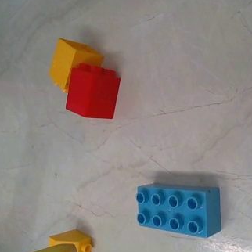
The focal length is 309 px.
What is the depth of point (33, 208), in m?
0.389
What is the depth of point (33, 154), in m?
0.384
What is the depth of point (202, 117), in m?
0.227
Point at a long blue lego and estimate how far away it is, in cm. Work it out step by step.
Pixel: (179, 209)
Endpoints: (178, 233), (180, 186)
Size in pixels = sqrt((180 - 178)^2 + (233 - 186)^2) = 47 px
Actual size: about 3.4 cm
Depth = focal length * actual size / size in pixels = 309 * 3.4 / 47 = 22.4 cm
